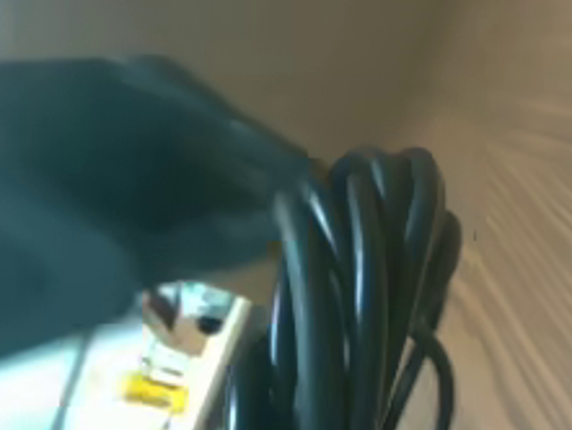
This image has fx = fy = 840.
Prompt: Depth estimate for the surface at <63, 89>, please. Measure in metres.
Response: 0.207 m, roughly.

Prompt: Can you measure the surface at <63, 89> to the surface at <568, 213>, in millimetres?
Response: It comes to 347 mm.

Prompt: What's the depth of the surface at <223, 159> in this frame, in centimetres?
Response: 20.4 cm or so.

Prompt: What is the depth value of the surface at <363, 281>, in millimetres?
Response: 97 mm, roughly.

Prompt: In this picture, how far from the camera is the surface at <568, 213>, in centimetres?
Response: Roughly 47.7 cm.

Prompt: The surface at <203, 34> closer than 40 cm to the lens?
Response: No

